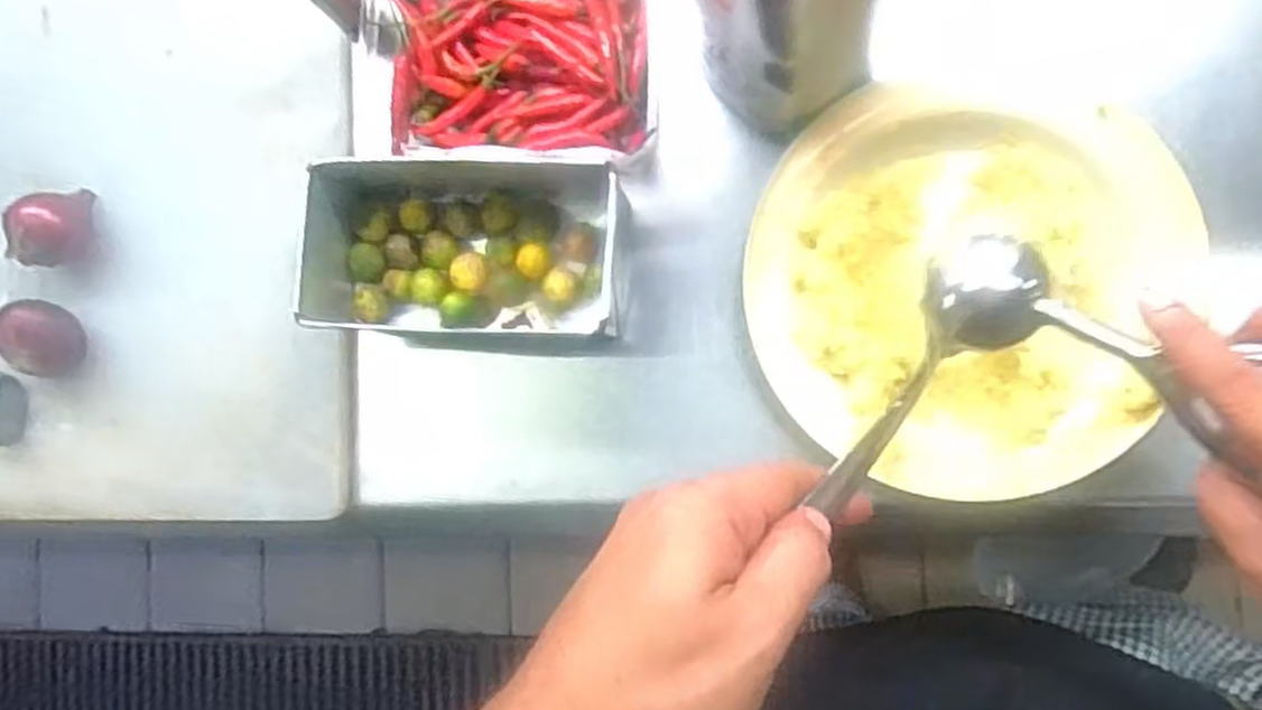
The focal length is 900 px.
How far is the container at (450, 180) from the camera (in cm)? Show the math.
Edge pixels: (300, 242), (627, 250)
Real size ~ 17.5 cm
Apparent size = sqrt((627 - 300)**2 + (250 - 242)**2) = 327 px
Depth = focal length * real size / apparent size = 900 * 17.5 / 327 = 48.2 cm
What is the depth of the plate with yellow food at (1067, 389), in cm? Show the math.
Edge pixels: (743, 252), (1208, 252)
Real size ~ 22.4 cm
Apparent size = 1208 - 743 = 465 px
Depth = focal length * real size / apparent size = 900 * 22.4 / 465 = 43.4 cm
